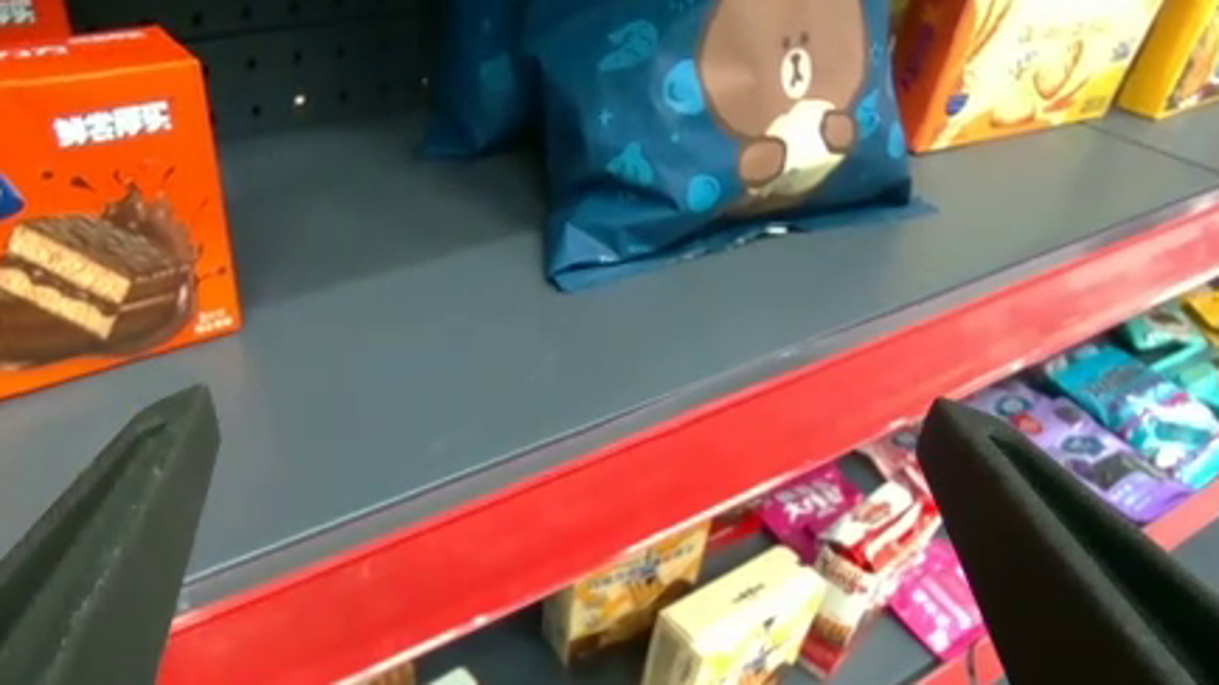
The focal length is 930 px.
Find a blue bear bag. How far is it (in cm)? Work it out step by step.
Location: (703, 43)
Endpoints: (544, 118), (891, 84)
Size in pixels = √((891 − 544)² + (118 − 84)²) = 349 px
Actual size ≈ 15.4 cm
Depth = focal length × actual size / size in pixels = 930 × 15.4 / 349 = 41.0 cm
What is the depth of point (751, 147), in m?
0.391
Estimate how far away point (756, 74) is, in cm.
38.2
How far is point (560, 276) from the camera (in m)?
0.395
